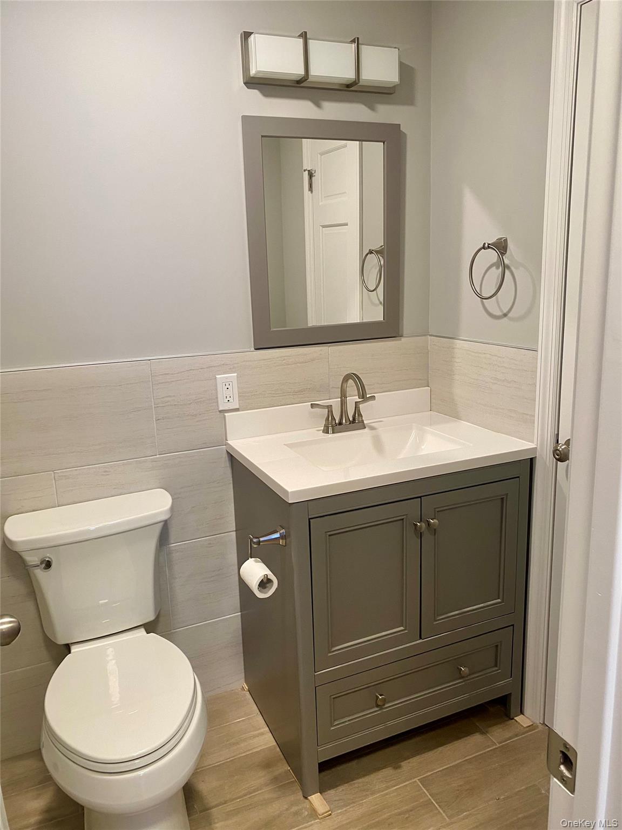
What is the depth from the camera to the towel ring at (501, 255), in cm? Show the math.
Edge pixels: (491, 241), (486, 301)
True span parallel to the image plane ~ 18.1 cm
Span in the image = sqrt((491 - 486)**2 + (301 - 241)**2) = 60 px
Focal length ~ 620 px
Distance from the camera = focal length * true span / span in the image = 620 * 18.1 / 60 = 187.0 cm
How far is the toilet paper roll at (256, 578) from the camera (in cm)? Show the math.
Edge pixels: (244, 561), (272, 594)
True span parallel to the image plane ~ 11.4 cm
Span in the image = sqrt((272 - 244)**2 + (594 - 561)**2) = 43 px
Distance from the camera = focal length * true span / span in the image = 620 * 11.4 / 43 = 164.4 cm
